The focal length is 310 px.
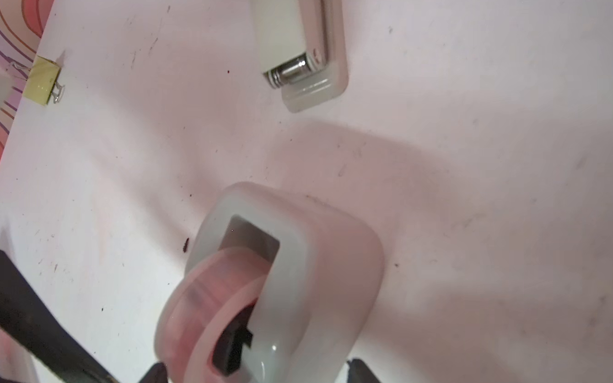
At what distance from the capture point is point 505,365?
4.16 inches

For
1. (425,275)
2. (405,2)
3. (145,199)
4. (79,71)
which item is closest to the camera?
(425,275)

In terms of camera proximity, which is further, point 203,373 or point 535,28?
point 535,28

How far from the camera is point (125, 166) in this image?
235 mm

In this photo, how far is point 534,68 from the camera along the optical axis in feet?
0.389

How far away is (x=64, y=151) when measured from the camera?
0.300m

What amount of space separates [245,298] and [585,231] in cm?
10.5

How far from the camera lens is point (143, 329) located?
0.186 m

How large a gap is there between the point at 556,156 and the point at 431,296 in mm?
58

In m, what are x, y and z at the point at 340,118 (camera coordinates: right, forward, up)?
(0.015, 0.149, 0.032)

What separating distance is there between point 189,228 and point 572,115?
0.179 meters

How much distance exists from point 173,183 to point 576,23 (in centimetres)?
20.3

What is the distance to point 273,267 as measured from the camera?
0.100 metres

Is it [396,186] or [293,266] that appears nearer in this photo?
[293,266]

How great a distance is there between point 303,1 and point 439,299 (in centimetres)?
12.4

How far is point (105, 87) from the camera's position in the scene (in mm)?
281

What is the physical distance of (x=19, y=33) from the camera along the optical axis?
436mm

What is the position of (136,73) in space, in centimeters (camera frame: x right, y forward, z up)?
(-15.1, 25.5, 9.7)

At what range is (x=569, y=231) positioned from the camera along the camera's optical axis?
105 mm

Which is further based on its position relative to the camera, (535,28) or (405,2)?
(405,2)

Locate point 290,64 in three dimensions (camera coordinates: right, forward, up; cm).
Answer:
(-0.8, 13.6, 5.1)

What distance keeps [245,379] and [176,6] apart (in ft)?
0.861

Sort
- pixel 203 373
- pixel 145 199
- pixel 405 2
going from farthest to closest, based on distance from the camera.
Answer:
pixel 145 199 → pixel 405 2 → pixel 203 373
